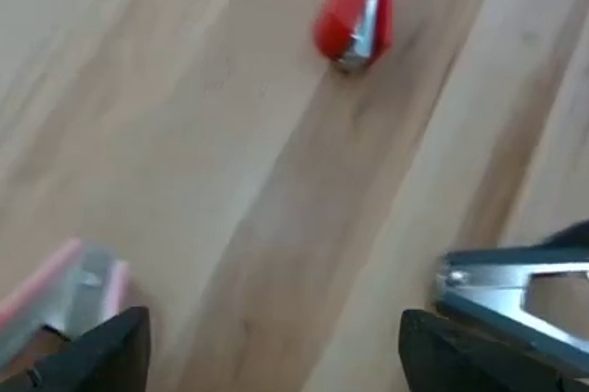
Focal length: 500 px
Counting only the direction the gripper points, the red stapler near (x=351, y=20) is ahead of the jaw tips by 0.097m.
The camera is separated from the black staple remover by 0.163m.
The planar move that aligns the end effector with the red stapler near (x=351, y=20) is 0.032m to the right and 0.075m up.
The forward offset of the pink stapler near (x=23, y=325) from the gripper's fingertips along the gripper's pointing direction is 0.024m.
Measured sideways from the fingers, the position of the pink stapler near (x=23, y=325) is 0.067m to the left.
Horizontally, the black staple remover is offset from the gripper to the right.
